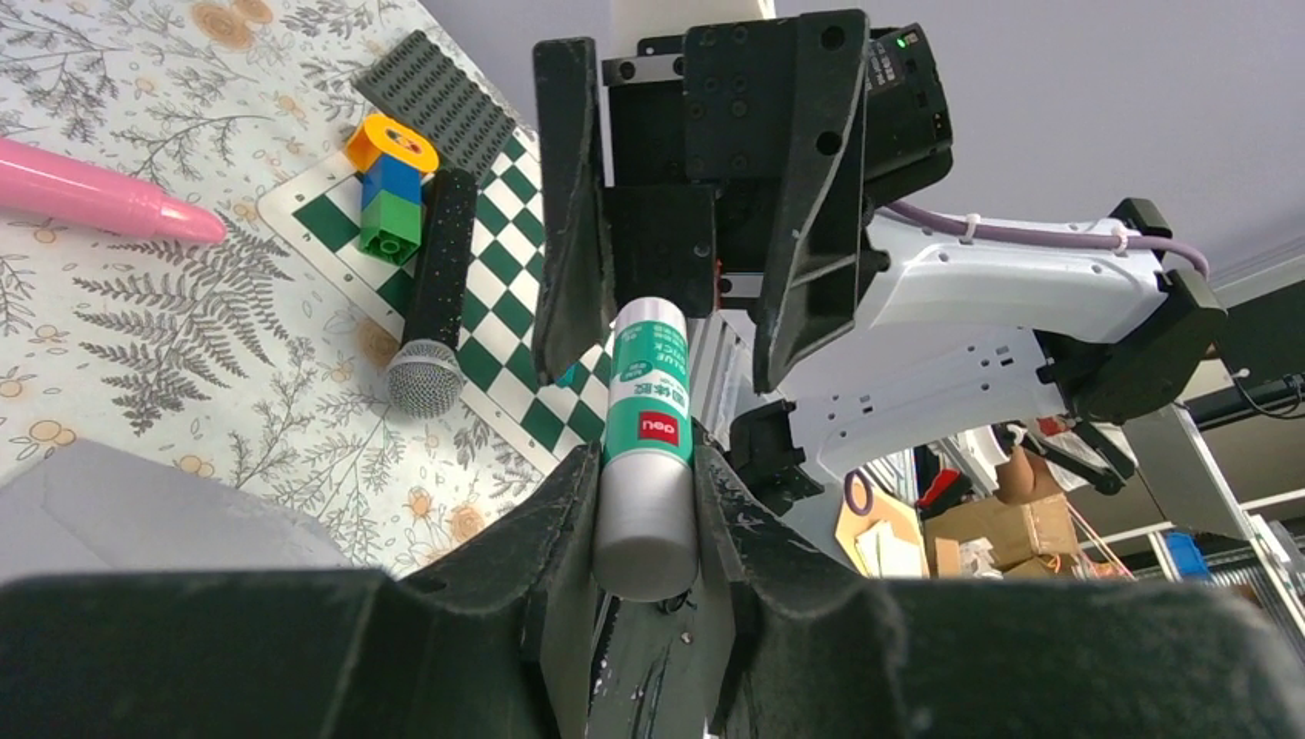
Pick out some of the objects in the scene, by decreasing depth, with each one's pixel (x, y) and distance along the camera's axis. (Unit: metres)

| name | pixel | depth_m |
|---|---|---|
| cardboard box | [904, 522] | 1.024 |
| dark gray textured pad | [416, 85] | 0.605 |
| yellow tape roll | [379, 134] | 0.509 |
| blue toy block | [390, 174] | 0.502 |
| green toy block | [391, 224] | 0.480 |
| green checkered board | [317, 211] | 0.474 |
| black microphone | [425, 379] | 0.433 |
| pink marker | [42, 182] | 0.324 |

